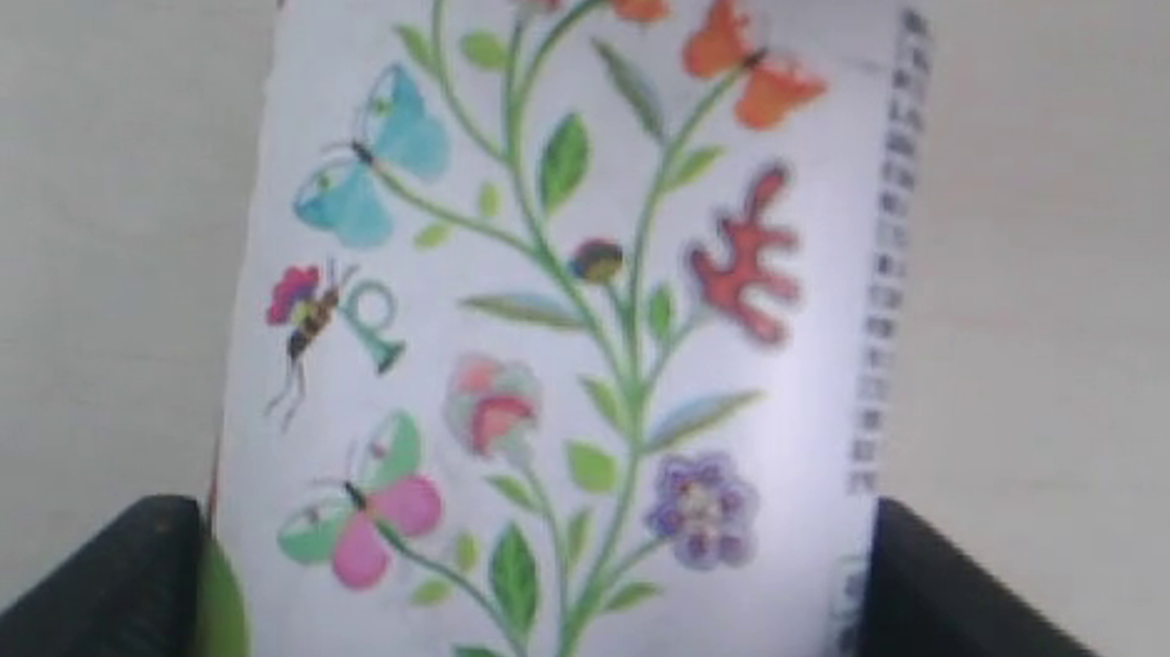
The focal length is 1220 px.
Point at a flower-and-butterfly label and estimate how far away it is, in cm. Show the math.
Pixel: (578, 324)
Opposite edges: (233, 322), (881, 397)
Apparent span = √((881 - 233)² + (397 - 322)²) = 652 px
Physical span ≈ 5.1 cm
Distance from the camera = focal length × physical span / apparent span = 1220 × 5.1 / 652 = 9.5 cm
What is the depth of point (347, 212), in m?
0.093
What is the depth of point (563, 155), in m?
0.091
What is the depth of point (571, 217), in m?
0.090
